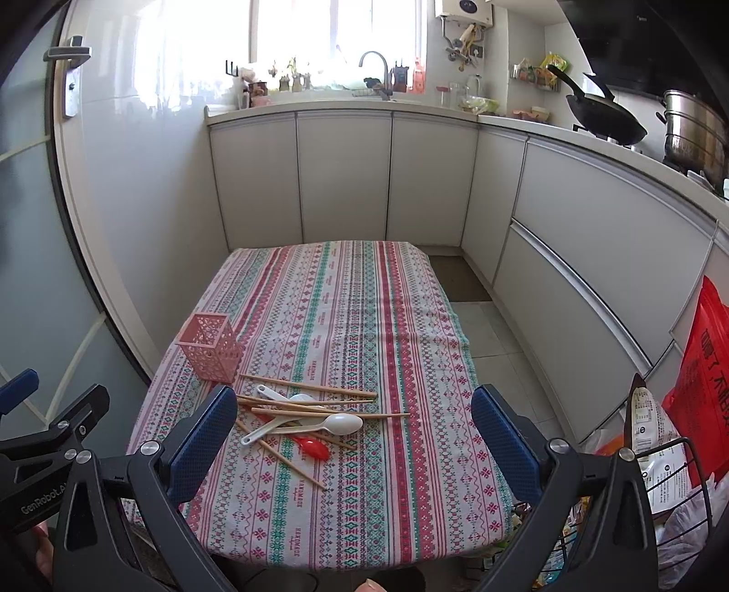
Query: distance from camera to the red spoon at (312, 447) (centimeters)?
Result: Around 36.0 cm.
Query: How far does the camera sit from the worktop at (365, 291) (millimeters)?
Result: I'd say 671 mm.
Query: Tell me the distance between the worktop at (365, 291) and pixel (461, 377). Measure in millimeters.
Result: My estimate is 310 mm.
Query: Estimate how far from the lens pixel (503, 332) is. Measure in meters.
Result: Pixel (503, 332) sits about 1.022 m away.
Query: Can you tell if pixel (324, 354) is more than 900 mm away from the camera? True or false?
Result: False.
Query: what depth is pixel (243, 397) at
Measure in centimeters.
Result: That's 40.1 cm.
